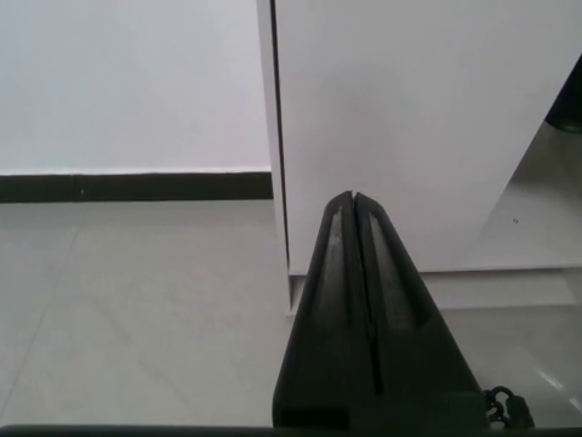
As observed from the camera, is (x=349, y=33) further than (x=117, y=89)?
No

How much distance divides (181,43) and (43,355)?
18.26 inches

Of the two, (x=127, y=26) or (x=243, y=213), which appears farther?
(x=243, y=213)

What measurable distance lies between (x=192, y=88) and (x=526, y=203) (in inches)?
19.76

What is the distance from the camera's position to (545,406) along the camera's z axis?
510 mm

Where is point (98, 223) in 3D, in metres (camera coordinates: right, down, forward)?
(-0.325, 0.010, 0.694)

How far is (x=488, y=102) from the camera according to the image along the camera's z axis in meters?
0.302

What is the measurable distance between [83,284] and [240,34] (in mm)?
438

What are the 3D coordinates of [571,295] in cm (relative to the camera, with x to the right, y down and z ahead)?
(45.1, 12.4, 59.9)

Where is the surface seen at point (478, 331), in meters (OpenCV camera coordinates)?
(0.282, 0.172, 0.575)

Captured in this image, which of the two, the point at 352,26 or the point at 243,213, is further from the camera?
the point at 243,213

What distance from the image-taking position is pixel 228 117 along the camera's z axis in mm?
598

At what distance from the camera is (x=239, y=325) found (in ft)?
1.924

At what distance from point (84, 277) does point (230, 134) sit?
12.55 inches

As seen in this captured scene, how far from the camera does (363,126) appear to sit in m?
0.320

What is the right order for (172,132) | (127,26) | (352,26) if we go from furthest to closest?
(172,132) → (127,26) → (352,26)

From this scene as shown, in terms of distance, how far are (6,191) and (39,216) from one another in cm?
6.4

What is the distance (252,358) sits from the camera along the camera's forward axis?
0.557 meters

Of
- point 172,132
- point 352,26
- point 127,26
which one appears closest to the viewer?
point 352,26

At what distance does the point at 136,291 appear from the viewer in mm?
621

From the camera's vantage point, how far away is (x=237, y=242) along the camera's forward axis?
668 millimetres

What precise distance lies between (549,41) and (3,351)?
72.8cm

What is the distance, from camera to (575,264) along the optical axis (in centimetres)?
49.3
